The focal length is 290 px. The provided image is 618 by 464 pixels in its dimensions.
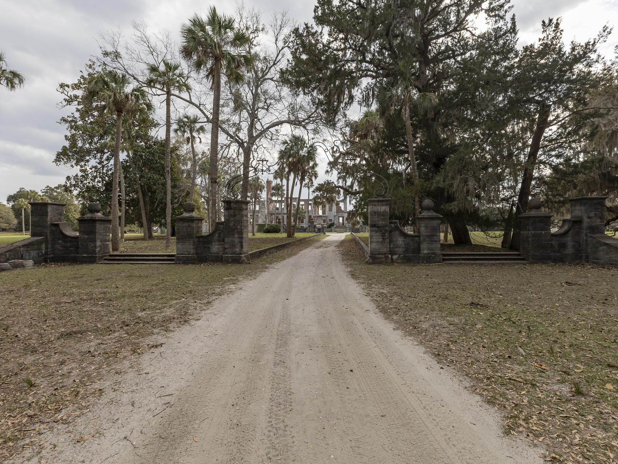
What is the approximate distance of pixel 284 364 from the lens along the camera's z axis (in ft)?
11.0

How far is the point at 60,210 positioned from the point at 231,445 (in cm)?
1444

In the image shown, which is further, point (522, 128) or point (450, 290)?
point (522, 128)

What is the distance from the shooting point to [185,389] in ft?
9.22

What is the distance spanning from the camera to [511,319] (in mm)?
4793

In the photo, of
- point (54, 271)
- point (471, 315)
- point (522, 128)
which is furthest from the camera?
point (522, 128)

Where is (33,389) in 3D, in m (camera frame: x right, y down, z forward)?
(-2.70, 1.54, 2.79)

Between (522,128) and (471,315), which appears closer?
(471,315)

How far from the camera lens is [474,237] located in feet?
89.5

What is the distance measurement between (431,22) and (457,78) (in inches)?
136

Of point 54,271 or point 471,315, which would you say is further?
point 54,271

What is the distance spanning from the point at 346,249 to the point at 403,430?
16698 mm

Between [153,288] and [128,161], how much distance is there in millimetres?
21183

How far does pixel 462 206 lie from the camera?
12876 mm

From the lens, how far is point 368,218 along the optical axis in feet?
40.5

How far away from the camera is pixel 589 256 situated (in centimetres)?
1083

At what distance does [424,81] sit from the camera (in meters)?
15.2

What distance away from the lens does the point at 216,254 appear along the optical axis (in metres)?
12.1

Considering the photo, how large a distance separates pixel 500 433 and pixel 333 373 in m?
1.52

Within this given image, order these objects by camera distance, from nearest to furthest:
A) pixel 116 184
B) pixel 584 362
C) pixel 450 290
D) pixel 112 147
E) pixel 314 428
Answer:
1. pixel 314 428
2. pixel 584 362
3. pixel 450 290
4. pixel 116 184
5. pixel 112 147

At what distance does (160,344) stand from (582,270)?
12.4 metres

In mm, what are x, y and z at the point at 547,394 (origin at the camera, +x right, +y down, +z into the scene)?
(2201, 1503, 2656)

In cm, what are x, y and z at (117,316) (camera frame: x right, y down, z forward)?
(-337, 149, 504)
